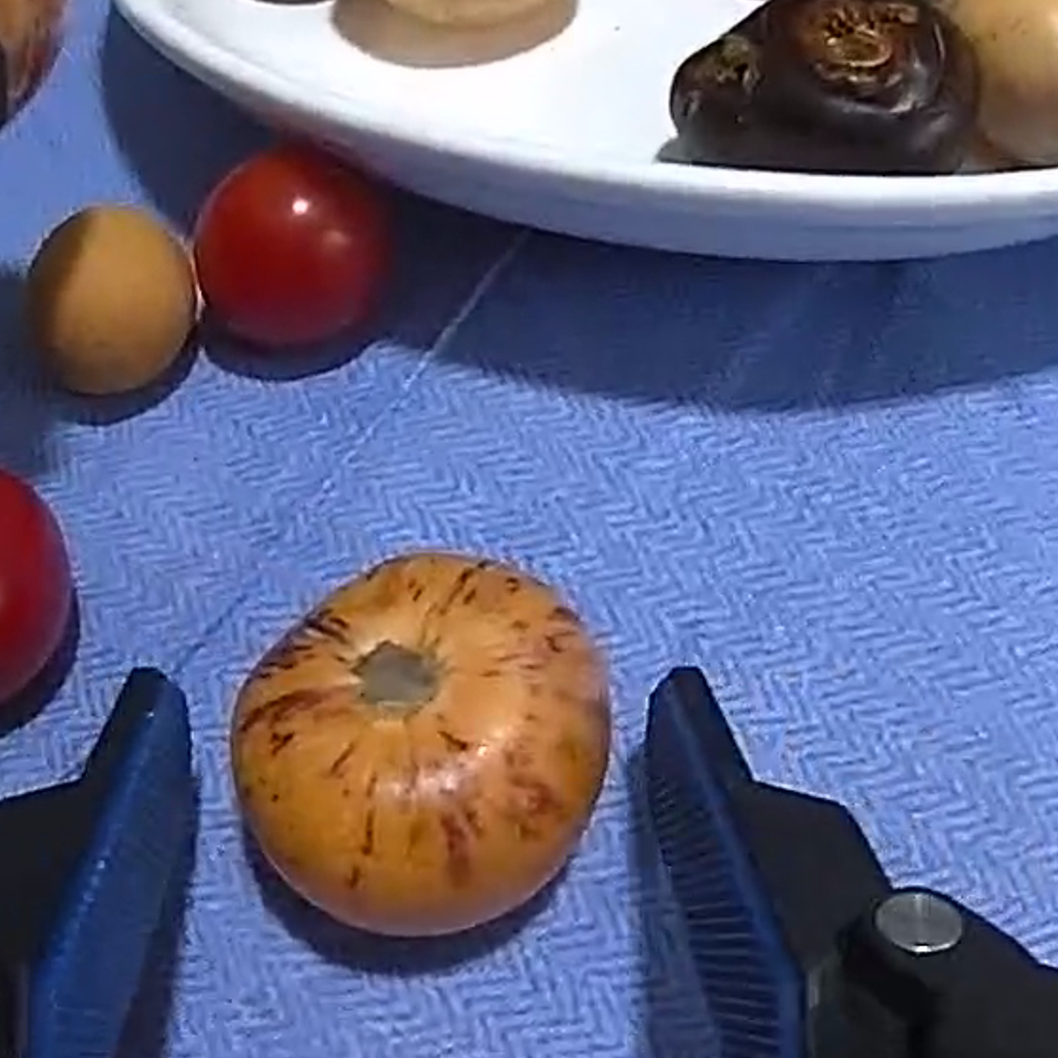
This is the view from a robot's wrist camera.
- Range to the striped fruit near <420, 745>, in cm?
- roughly 10.7 centimetres
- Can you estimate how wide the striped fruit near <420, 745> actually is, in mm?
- roughly 40 millimetres
